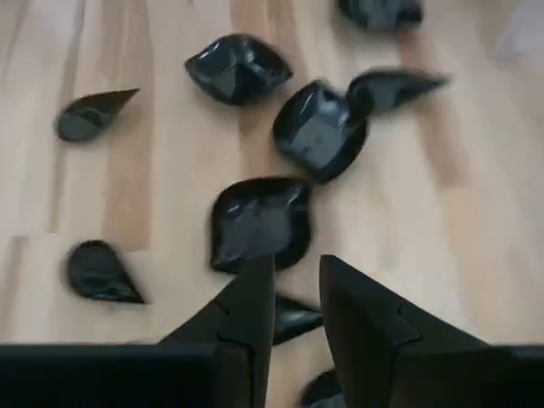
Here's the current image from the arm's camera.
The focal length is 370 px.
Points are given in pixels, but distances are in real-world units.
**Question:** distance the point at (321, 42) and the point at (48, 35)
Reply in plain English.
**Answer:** 31.8 centimeters

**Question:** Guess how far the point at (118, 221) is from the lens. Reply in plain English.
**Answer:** It's 33.6 centimeters away.

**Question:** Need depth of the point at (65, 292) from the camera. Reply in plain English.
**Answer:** The camera is 31.5 centimeters from the point at (65, 292).

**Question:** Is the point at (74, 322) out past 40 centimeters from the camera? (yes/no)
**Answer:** no

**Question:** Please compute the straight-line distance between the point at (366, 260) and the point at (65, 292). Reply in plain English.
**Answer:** About 26.5 centimeters.

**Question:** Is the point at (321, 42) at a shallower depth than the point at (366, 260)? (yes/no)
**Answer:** no

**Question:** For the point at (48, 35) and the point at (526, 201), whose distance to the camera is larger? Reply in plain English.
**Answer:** My answer is the point at (48, 35).

